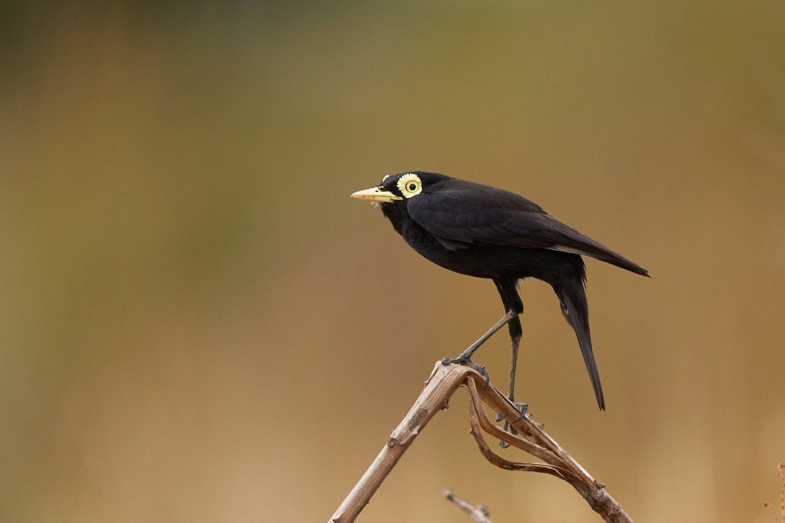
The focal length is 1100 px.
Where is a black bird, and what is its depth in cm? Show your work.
Position in the image: (495, 248)
Endpoints: (384, 178), (587, 307)
Apparent span = √((587 − 384)² + (307 − 178)²) = 241 px
True span ≈ 7.8 cm
Depth = focal length × true span ÷ apparent span = 1100 × 7.8 ÷ 241 = 35.6 cm
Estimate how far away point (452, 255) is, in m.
0.359
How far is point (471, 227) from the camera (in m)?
0.355
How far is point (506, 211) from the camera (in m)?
0.359
